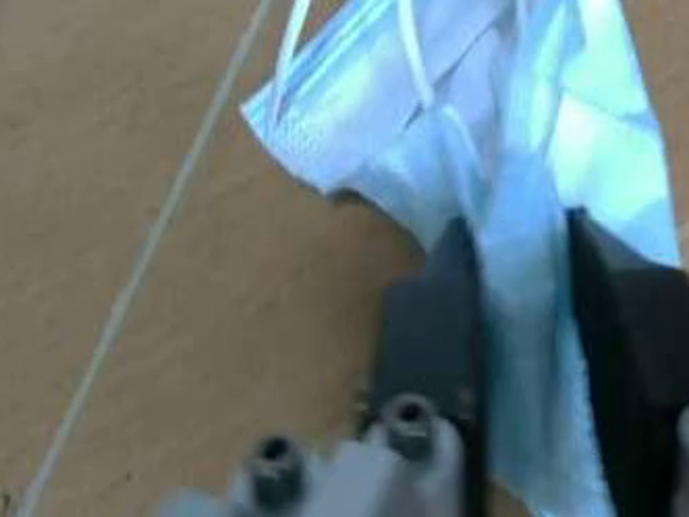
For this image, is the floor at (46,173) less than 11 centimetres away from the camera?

No.

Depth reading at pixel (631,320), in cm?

9.8

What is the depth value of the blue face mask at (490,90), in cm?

15.1

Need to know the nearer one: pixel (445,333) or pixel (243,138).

pixel (445,333)

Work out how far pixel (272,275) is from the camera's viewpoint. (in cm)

16.7

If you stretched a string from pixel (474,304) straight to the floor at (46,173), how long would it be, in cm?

12.9

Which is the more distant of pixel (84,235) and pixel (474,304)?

pixel (84,235)

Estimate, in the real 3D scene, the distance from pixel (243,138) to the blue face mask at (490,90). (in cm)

6.6

